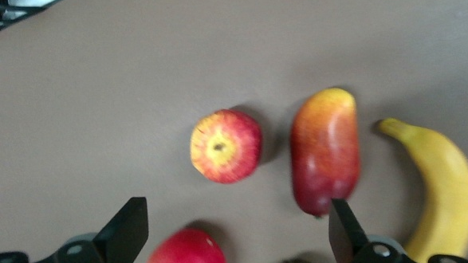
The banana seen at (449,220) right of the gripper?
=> yes
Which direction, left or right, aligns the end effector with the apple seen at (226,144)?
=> left
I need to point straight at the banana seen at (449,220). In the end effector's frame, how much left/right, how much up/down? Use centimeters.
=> right by 18.3 cm; down by 5.8 cm
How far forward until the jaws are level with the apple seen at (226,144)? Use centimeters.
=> approx. 11.6 cm
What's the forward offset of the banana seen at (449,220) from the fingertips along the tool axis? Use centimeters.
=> approx. 10.8 cm
